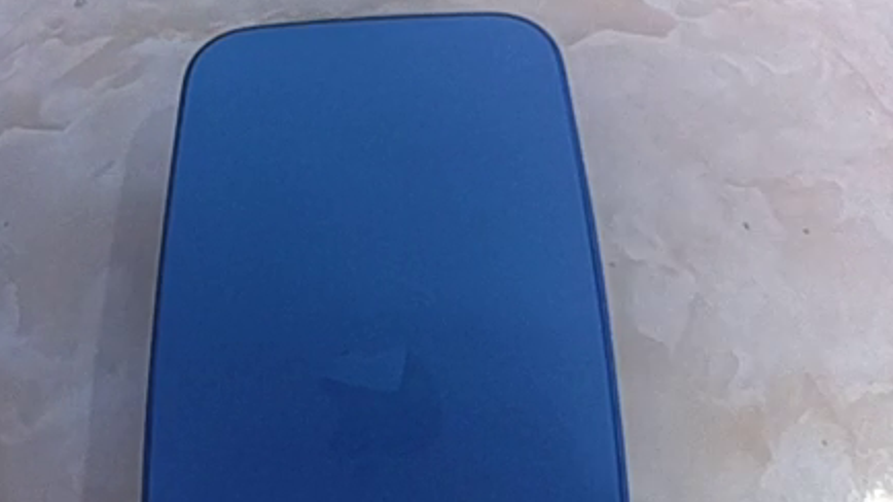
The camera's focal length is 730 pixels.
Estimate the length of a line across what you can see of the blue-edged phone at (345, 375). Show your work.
Physical size ≈ 6.9 cm
Endpoints: (153, 375), (612, 375)
Size in the image = 612 - 153 = 459 px
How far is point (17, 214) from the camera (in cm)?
15.8
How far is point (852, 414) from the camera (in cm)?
12.8
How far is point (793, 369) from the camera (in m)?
0.133
